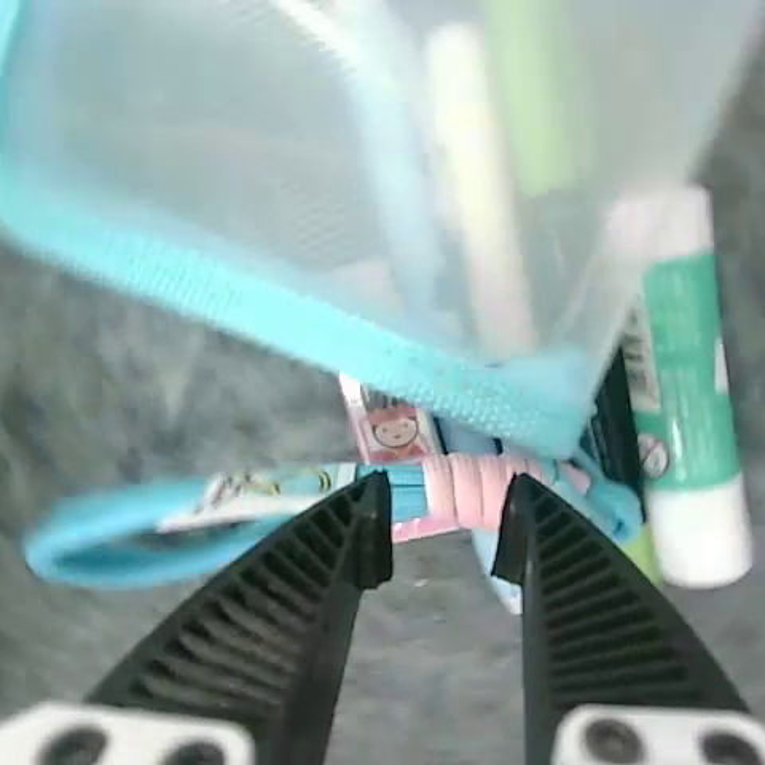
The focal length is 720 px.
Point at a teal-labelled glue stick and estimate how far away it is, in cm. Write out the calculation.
Location: (673, 346)
Edge pixels: (655, 194), (704, 586)
Span in pixels = √((704 - 655)² + (586 - 194)²) = 395 px
Actual span ≈ 8.0 cm
Distance = focal length · actual span / span in pixels = 720 · 8.0 / 395 = 14.6 cm
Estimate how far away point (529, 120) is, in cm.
14.9
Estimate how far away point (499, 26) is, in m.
0.146
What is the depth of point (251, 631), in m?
0.091
